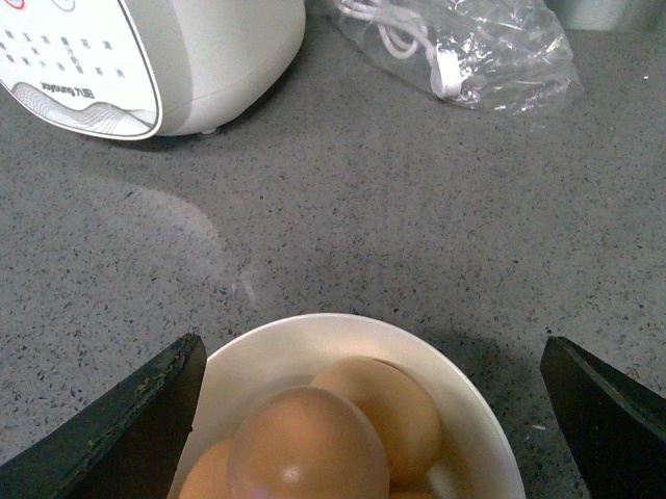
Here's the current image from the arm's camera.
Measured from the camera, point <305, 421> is 9.5 cm away.
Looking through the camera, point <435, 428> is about 14.2 cm away.
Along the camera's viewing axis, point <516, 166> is 27.7 cm out.
